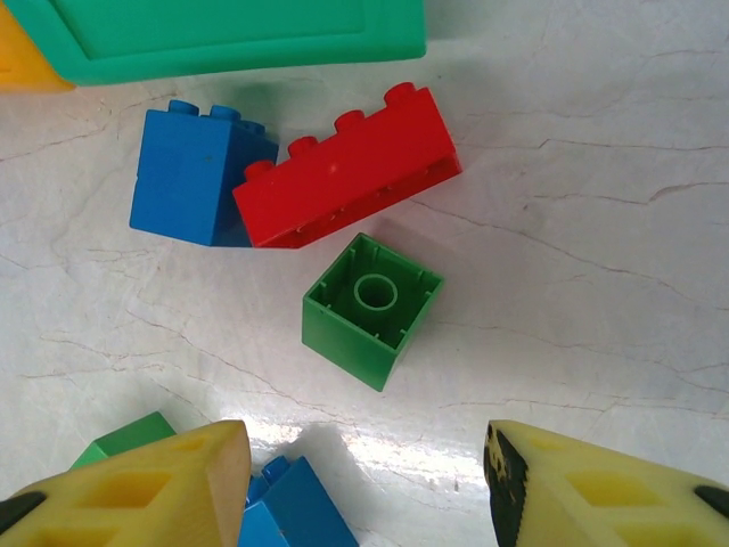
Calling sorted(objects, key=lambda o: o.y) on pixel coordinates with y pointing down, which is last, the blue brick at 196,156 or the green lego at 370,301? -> the green lego
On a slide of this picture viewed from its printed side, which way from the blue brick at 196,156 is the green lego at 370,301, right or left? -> right
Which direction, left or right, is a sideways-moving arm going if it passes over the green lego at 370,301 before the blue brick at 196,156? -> left
